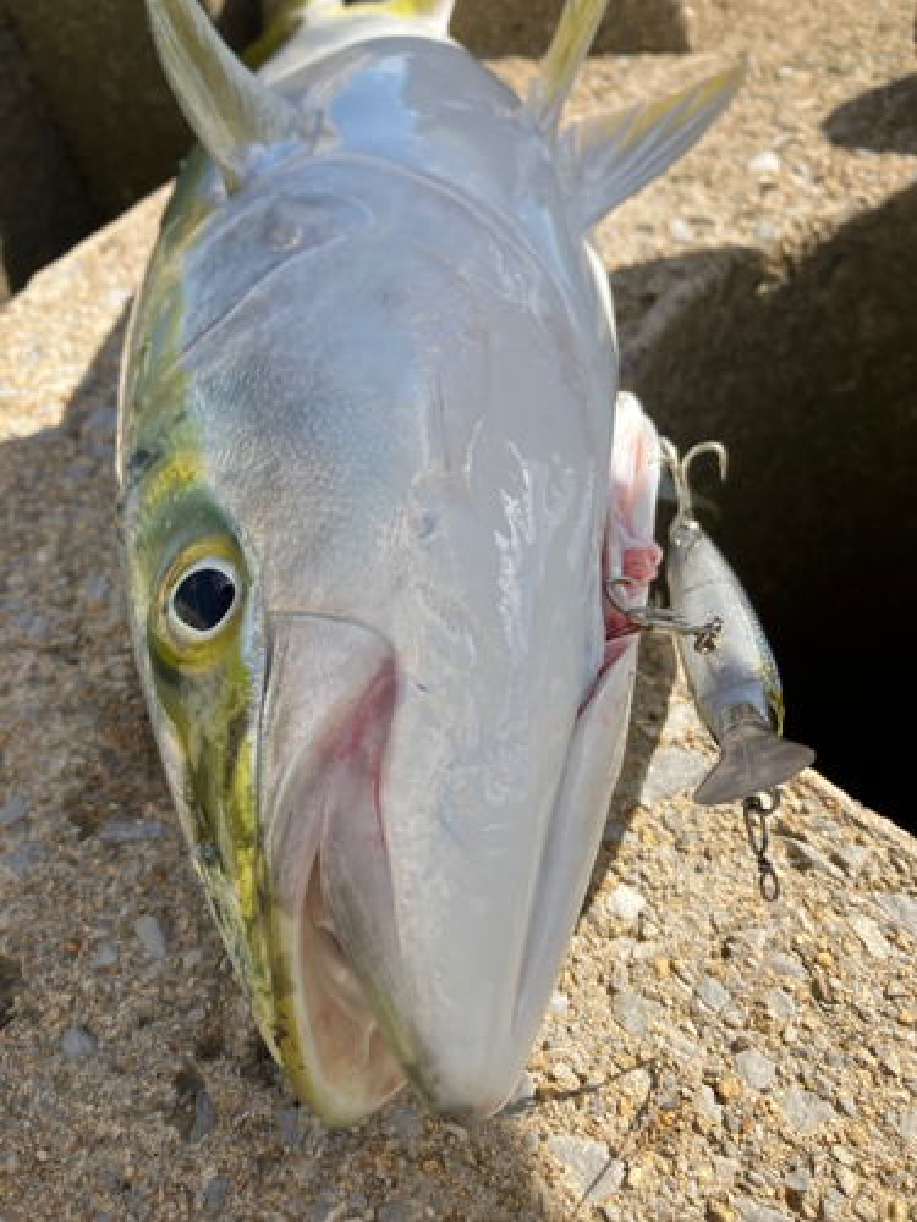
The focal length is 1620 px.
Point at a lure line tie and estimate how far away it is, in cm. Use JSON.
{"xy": [761, 841], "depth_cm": 41.0}
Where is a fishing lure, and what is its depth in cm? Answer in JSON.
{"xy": [722, 668], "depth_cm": 37.2}
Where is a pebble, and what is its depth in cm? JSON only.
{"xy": [588, 1167], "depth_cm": 37.0}
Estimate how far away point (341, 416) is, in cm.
34.2
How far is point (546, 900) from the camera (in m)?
0.32
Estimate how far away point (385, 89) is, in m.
0.45
